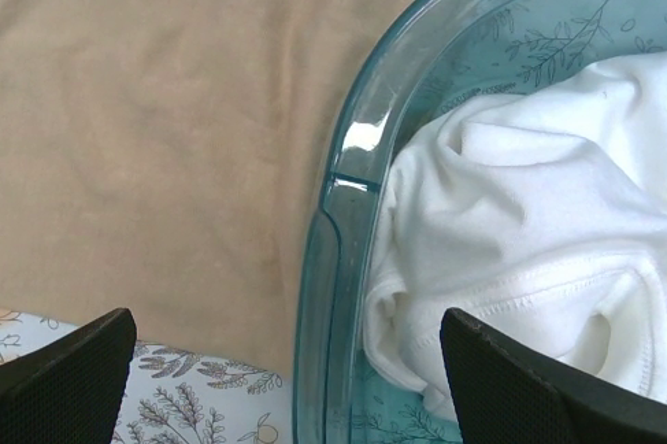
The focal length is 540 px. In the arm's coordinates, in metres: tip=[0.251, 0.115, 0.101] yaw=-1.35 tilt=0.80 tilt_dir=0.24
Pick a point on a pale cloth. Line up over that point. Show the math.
Pale cloth: at (556, 213)
Going straight down, the gripper lands at: (292, 281)
Gap right in the picture: about 0.077 m
Gap up in the picture: about 0.030 m
Picture right, in the arm's axes = (cos(yaw), sin(yaw)) = (cos(-1.35), sin(-1.35)) = (0.219, -0.976)
Picture up, in the arm's axes = (-sin(yaw), cos(yaw)) = (0.976, 0.219)
Move = gap right * picture right + gap up * picture up = 0.077 * (0.219, -0.976) + 0.030 * (0.976, 0.219) = (0.046, -0.069) m
New position = tip + move = (0.251, 0.115) + (0.046, -0.069) = (0.297, 0.046) m
Length of the move = sqrt(0.046^2 + (-0.069)^2) = 0.083 m
Lined up before the move (within 0.02 m)? 0.083 >= 0.02, so no
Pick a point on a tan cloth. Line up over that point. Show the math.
Tan cloth: at (96, 102)
Going straight down, the gripper lands at: (292, 281)
Gap right in the picture: about -0.085 m
Gap up in the picture: about 0.078 m
Picture right, in the arm's axes = (cos(yaw), sin(yaw)) = (cos(-1.35), sin(-1.35)) = (0.219, -0.976)
Picture up, in the arm's axes = (-sin(yaw), cos(yaw)) = (0.976, 0.219)
Move = gap right * picture right + gap up * picture up = -0.085 * (0.219, -0.976) + 0.078 * (0.976, 0.219) = (0.058, 0.100) m
New position = tip + move = (0.251, 0.115) + (0.058, 0.100) = (0.309, 0.215) m
Length of the move = sqrt(0.058^2 + 0.100^2) = 0.116 m
Lined up before the move (within 0.02 m)? 0.116 >= 0.02, so no
